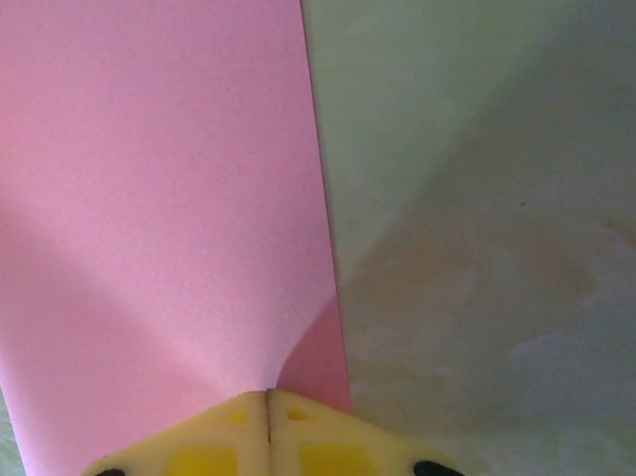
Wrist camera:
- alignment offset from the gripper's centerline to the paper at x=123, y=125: 1.1 in to the left and 2.1 in up
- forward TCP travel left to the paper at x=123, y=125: 0.7 in
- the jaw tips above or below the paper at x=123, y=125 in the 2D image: below
